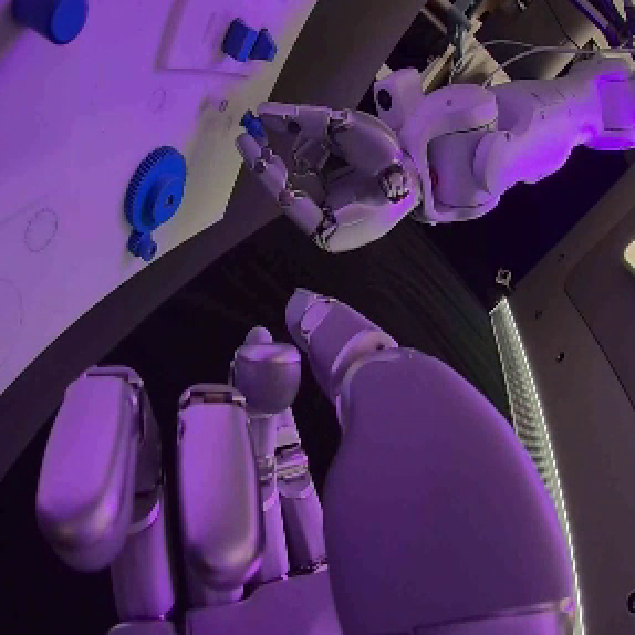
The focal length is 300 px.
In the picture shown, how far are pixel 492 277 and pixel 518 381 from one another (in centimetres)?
92.7

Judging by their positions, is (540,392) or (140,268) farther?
(540,392)

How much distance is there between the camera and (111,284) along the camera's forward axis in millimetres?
237

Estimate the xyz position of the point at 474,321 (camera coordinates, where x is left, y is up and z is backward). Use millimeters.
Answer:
(-1280, 11, -2247)

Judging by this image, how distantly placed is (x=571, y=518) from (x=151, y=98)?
2006 mm

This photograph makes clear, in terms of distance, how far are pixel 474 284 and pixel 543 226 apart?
31.79 inches

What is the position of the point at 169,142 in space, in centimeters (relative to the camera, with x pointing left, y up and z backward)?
(11.7, 11.6, -21.5)

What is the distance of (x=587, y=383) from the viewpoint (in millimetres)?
1398

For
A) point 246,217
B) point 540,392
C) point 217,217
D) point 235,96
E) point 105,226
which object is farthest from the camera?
point 540,392

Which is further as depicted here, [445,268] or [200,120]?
[445,268]

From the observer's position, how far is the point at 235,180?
36.6 cm

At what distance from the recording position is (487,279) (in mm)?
2589

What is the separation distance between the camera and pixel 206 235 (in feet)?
1.29

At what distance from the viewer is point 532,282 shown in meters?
2.33

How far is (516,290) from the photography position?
2.48 metres

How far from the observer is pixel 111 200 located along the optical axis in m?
0.19

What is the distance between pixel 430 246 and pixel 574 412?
58.56 inches

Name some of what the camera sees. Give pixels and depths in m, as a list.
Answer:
- gear (151,189): 0.210 m
